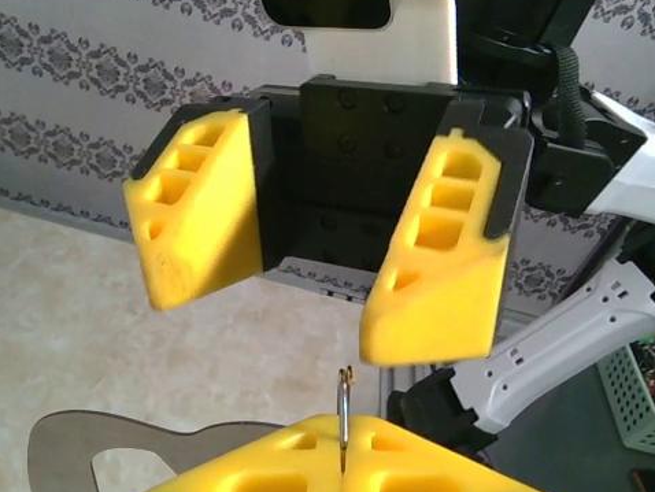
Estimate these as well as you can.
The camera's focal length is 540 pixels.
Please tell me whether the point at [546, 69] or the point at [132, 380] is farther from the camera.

point at [132, 380]

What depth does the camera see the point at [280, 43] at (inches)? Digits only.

25.1

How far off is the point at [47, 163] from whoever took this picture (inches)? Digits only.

30.6

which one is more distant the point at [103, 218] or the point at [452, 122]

point at [103, 218]

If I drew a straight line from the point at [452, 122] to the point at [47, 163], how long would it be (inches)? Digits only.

30.4

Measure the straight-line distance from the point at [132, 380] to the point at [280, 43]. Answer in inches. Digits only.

16.6

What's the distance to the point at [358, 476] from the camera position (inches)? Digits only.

2.8

